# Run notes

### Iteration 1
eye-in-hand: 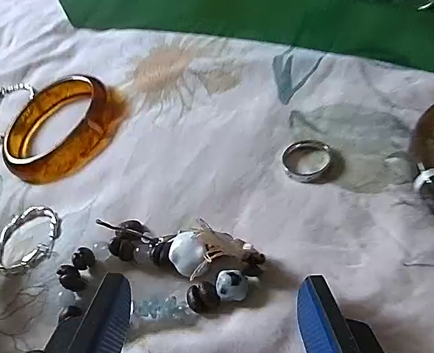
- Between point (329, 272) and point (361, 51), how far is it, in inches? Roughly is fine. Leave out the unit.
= 5
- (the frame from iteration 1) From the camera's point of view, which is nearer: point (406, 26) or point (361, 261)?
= point (361, 261)

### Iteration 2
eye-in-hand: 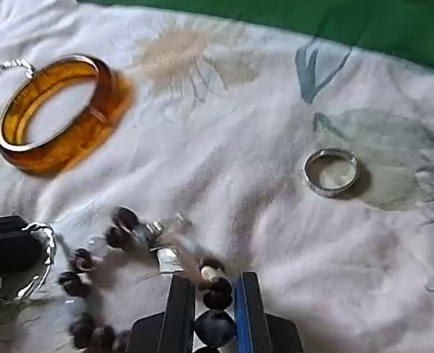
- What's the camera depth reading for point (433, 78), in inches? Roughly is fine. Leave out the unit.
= 7

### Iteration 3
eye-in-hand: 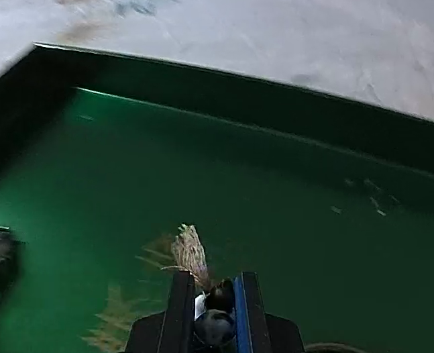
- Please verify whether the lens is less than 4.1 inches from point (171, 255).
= no
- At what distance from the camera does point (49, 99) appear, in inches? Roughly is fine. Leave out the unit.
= 10
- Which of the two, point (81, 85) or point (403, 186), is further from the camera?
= point (81, 85)
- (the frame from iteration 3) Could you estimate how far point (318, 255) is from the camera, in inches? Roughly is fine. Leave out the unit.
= 7
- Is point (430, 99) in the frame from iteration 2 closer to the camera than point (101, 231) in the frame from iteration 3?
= yes
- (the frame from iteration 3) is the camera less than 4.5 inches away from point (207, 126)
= no
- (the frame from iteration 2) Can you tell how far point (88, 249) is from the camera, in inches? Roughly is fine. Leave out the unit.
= 6
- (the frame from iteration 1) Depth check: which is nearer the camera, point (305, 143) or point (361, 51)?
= point (305, 143)
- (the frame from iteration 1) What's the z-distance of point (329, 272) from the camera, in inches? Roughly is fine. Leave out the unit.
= 5
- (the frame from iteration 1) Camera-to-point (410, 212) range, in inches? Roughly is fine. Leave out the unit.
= 5
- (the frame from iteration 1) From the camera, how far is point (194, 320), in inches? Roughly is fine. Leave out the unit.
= 5
